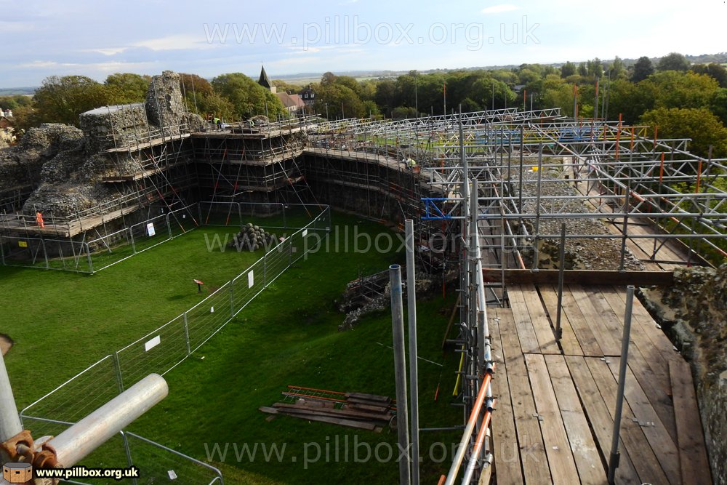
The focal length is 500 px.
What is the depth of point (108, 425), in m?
1.516
